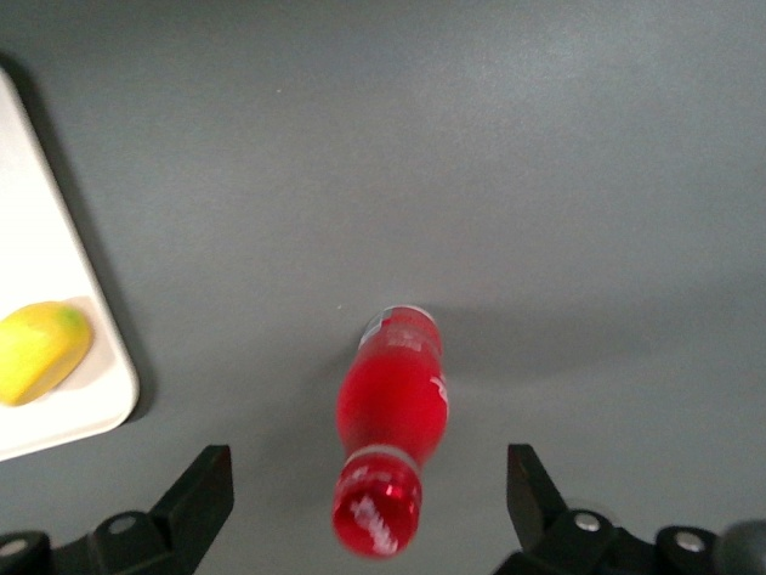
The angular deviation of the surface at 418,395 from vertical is 25 deg.
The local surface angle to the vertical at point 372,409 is 22 deg.
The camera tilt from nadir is 10 deg.
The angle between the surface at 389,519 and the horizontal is 11 deg.
